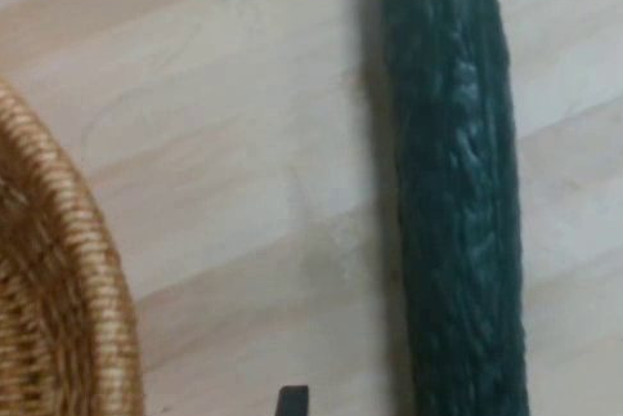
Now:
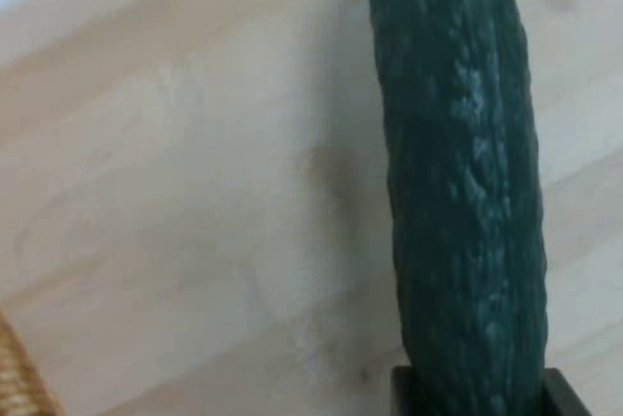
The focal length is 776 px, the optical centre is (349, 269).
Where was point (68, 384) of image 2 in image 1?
[122, 266]
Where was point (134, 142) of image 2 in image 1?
[195, 50]
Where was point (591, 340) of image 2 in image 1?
[610, 257]
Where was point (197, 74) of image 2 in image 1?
out of view
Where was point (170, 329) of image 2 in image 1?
[218, 222]
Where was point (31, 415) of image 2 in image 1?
[101, 249]
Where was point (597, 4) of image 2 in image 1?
out of view
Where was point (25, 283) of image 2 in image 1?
[87, 172]
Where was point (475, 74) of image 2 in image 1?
moved
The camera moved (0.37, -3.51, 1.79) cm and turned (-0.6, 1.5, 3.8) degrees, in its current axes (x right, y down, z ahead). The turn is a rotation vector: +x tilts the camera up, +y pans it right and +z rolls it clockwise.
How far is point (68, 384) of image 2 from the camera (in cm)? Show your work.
In image 1: (122, 266)
Lens distortion: small
Corrected for the turn = (122, 266) rotated by (0.6, -1.5, -3.8) degrees = (100, 274)
Parallax in y = 274 - 384 = -110 px
Pixels from centre = 274 - 269 = 5 px
Depth = (focal length * move down - pixels from centre * move ahead) / parallax = (776 * (-3.51) - 5 * 1.79) / (-110) = (-2723.76 - 8.95) / (-110) = -2732.71 / (-110) = 24.8 cm
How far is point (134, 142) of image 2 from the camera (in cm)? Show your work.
In image 1: (195, 50)
Lens distortion: small
Corrected for the turn = (195, 50) rotated by (0.6, -1.5, -3.8) degrees = (159, 51)
Parallax in y = 51 - 142 = -91 px
Pixels from centre = 51 - 269 = -218 px
Depth = (focal length * move down - pixels from centre * move ahead) / parallax = (776 * (-3.51) - (-218) * 1.79) / (-91) = (-2723.76 - (-390.22)) / (-91) = -2333.54 / (-91) = 25.6 cm
